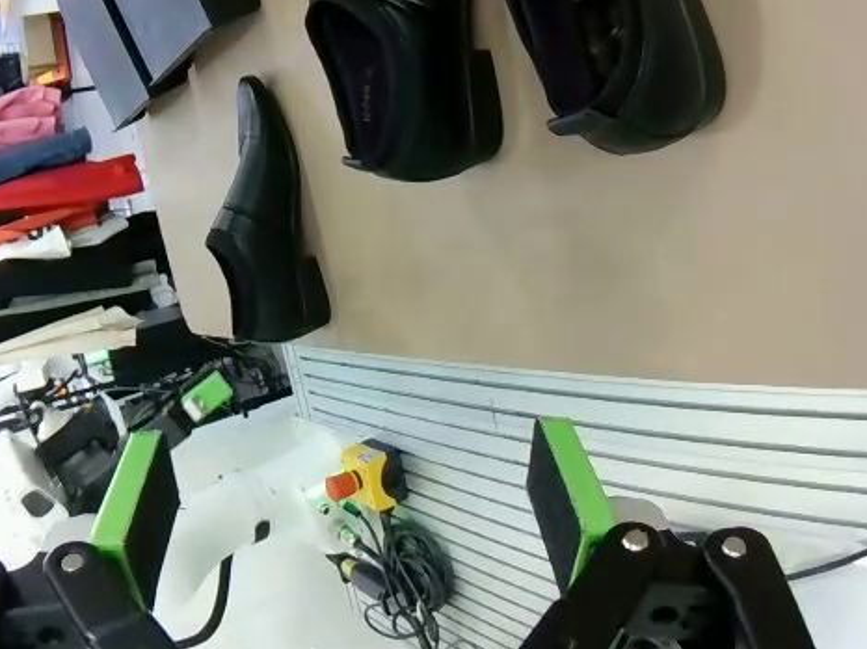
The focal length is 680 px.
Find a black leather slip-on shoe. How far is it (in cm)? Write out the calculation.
Pixel: (255, 238)
Edge pixels: (216, 220), (300, 201)
Apparent size = sqrt((300 - 216)^2 + (220 - 201)^2) = 86 px
Physical size ≈ 8.5 cm
Depth = focal length * physical size / apparent size = 680 * 8.5 / 86 = 67.2 cm
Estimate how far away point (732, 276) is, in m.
0.311
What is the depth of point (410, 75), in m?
0.382
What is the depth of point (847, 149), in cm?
24.1
